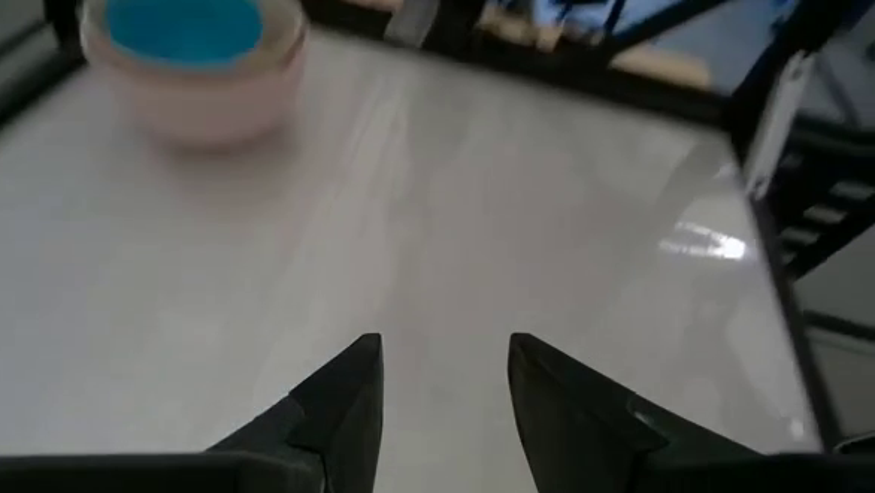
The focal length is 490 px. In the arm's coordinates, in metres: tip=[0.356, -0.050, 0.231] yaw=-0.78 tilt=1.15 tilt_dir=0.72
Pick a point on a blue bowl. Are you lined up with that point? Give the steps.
Blue bowl: at (190, 29)
Where the gripper would land, going straight down: below the picture
Offset right in the picture ≈ -0.181 m
Offset up in the picture ≈ 0.371 m
Picture right, in the arm's axes = (cos(yaw), sin(yaw)) = (cos(-0.78), sin(-0.78)) = (0.711, -0.703)
Picture up, in the arm's axes = (-sin(yaw), cos(yaw)) = (0.703, 0.711)
Move = offset right × picture right + offset up × picture up = -0.181 × (0.711, -0.703) + 0.371 × (0.703, 0.711) = (0.132, 0.391) m
New position = tip + move = (0.356, -0.050) + (0.132, 0.391) = (0.488, 0.341) m
Distance to move = √(0.132² + 0.391²) = 0.413 m
Lined up (within 0.02 m)? 0.413 ≥ 0.02, so no
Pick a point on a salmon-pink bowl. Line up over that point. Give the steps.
Salmon-pink bowl: at (205, 111)
Where the gripper would land, going straight down: below the picture
Offset right in the picture ≈ -0.159 m
Offset up in the picture ≈ 0.321 m
Picture right, in the arm's axes = (cos(yaw), sin(yaw)) = (cos(-0.78), sin(-0.78)) = (0.711, -0.703)
Picture up, in the arm's axes = (-sin(yaw), cos(yaw)) = (0.703, 0.711)
Move = offset right × picture right + offset up × picture up = -0.159 × (0.711, -0.703) + 0.321 × (0.703, 0.711) = (0.113, 0.340) m
New position = tip + move = (0.356, -0.050) + (0.113, 0.340) = (0.469, 0.290) m
Distance to move = √(0.113² + 0.340²) = 0.358 m
Lined up before moving (within 0.02 m)? 0.358 ≥ 0.02, so no
